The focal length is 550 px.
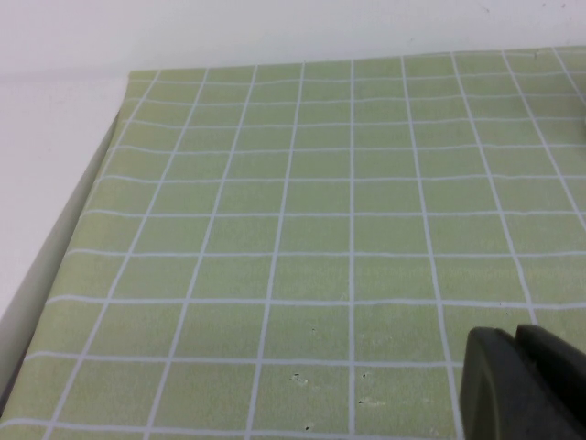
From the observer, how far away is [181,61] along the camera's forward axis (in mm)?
620

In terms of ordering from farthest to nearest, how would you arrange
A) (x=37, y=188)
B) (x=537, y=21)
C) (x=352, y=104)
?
(x=537, y=21), (x=352, y=104), (x=37, y=188)

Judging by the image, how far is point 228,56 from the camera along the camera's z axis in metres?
0.614

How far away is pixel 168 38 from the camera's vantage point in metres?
0.605

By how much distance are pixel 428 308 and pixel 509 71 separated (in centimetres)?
32.9

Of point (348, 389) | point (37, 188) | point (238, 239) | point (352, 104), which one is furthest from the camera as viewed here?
point (352, 104)

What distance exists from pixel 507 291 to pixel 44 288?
31.0 centimetres

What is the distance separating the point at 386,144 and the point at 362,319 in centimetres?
19.3

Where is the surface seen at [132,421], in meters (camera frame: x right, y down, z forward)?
(-0.082, 0.101, 0.291)

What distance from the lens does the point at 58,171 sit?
1.585 feet

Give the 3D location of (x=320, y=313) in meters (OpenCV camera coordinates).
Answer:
(0.019, 0.052, 0.332)

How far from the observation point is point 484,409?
0.096 meters

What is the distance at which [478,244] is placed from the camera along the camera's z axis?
365mm

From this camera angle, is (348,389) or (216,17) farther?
(216,17)

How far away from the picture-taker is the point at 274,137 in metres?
0.491

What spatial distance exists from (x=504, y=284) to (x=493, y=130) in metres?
0.181

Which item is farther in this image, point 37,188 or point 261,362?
point 37,188

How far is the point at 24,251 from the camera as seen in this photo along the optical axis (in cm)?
40.6

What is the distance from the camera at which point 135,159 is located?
0.485 meters

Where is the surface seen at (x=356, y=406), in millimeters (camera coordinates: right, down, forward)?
(34, 92, 284)

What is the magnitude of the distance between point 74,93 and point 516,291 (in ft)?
1.605

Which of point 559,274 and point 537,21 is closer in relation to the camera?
point 559,274

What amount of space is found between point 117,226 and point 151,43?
28.0cm
